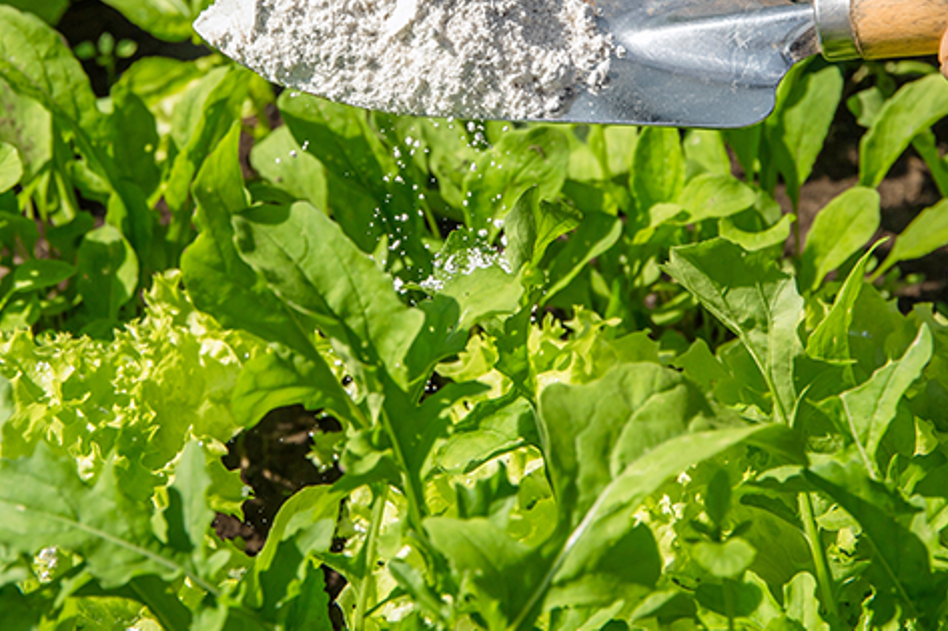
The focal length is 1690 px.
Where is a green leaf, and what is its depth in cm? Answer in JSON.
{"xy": [253, 303], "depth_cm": 50.2}
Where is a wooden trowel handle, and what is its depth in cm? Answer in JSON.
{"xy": [896, 5], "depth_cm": 53.5}
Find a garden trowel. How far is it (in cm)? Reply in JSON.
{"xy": [736, 15], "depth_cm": 57.1}
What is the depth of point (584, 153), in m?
0.67
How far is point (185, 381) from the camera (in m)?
0.59
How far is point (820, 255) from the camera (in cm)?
64.0
